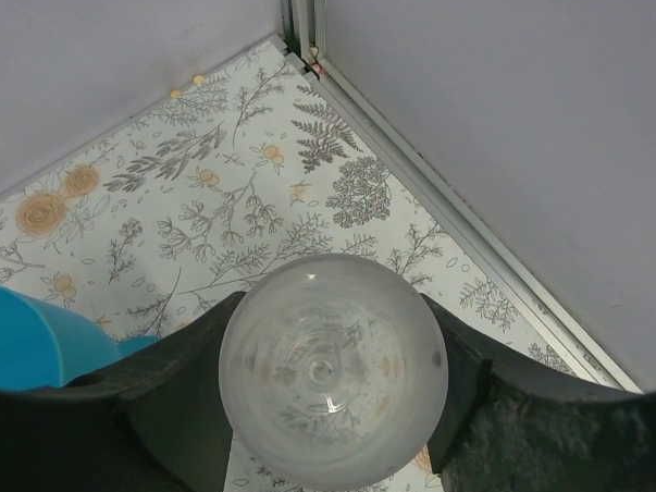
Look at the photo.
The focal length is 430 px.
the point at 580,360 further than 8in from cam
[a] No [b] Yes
[b] Yes
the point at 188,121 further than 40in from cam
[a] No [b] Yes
[a] No
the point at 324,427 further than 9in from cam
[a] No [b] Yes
[a] No
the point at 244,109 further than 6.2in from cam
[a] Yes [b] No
[a] Yes
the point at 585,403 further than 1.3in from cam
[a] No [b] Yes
[b] Yes
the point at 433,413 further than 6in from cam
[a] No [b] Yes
[a] No
